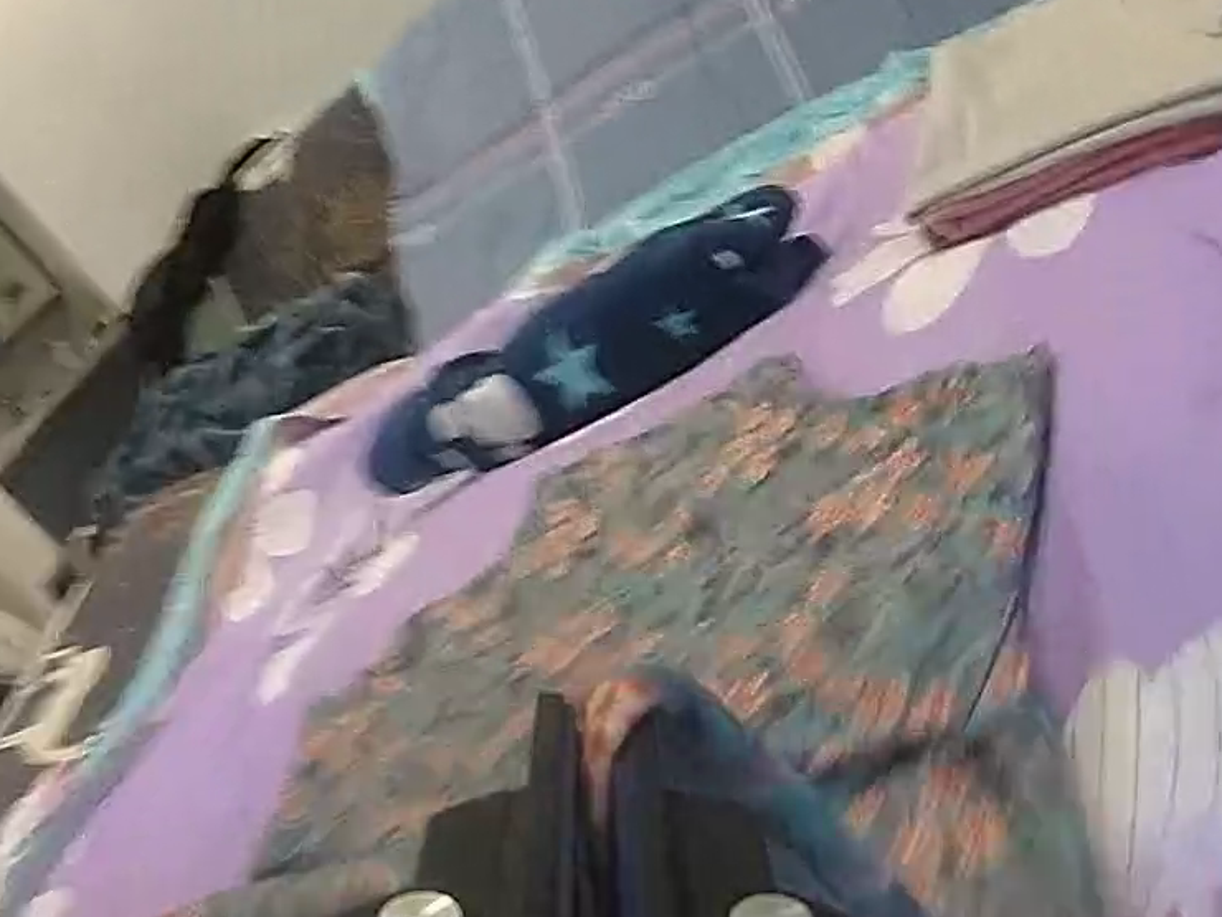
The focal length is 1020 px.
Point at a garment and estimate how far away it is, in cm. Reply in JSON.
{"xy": [709, 278], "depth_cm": 67.9}
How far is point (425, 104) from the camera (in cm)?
139.0
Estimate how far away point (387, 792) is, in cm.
51.3
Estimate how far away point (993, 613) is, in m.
0.321
